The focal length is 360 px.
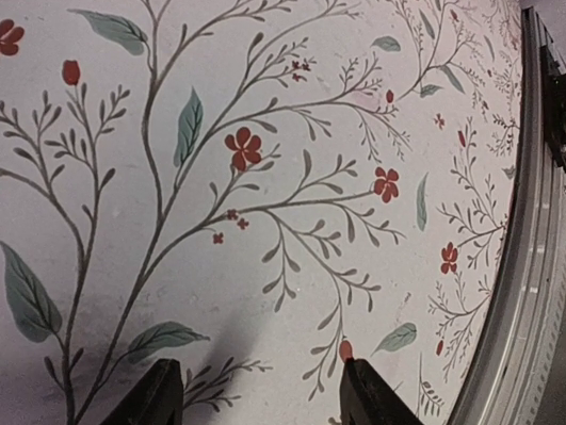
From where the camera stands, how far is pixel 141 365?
10.1 centimetres

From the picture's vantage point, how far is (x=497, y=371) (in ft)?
0.703

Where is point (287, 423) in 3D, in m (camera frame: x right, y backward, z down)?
(0.003, -0.125, 0.081)

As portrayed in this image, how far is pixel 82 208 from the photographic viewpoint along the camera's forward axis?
97mm

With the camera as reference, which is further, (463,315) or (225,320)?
(463,315)

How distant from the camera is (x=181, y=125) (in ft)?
0.385

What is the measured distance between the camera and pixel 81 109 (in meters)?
0.100

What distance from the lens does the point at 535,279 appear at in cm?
26.0

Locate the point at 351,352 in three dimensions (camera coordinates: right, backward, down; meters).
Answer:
(0.029, -0.144, 0.059)

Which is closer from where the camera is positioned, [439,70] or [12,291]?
[12,291]

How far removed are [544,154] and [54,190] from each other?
40.6 centimetres

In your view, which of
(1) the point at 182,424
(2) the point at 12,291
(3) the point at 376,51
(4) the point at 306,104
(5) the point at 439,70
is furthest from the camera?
(5) the point at 439,70

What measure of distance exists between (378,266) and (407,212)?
34mm

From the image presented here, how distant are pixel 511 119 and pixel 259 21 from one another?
0.246 meters

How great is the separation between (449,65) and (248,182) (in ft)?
0.594

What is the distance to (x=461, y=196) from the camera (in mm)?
201

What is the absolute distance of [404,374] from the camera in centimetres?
16.0

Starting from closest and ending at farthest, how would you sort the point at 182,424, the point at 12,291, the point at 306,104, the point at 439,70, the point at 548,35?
the point at 12,291 < the point at 182,424 < the point at 306,104 < the point at 439,70 < the point at 548,35

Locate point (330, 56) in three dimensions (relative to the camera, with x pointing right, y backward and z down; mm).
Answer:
(23, -158, -72)

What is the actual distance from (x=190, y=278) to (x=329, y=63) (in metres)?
0.113

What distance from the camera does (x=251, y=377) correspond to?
119 millimetres

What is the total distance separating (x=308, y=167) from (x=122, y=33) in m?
0.087
